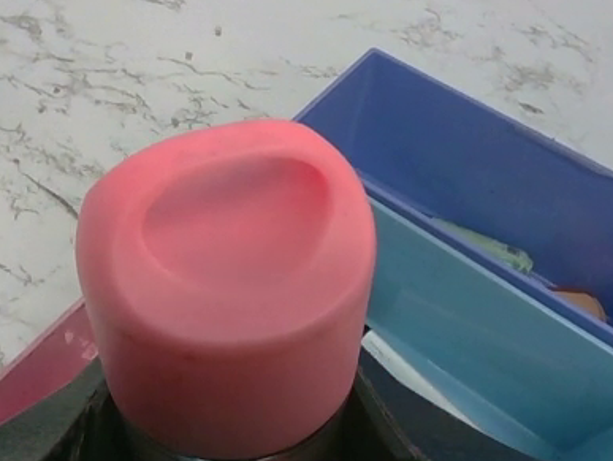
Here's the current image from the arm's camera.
Find the depth of the point at (276,217).
Answer: 85 millimetres
Find the depth of the point at (601,342).
Answer: 211 millimetres
Find the depth of the point at (168,344).
Answer: 75 millimetres
Find the depth of the point at (423,259).
Answer: 240 millimetres
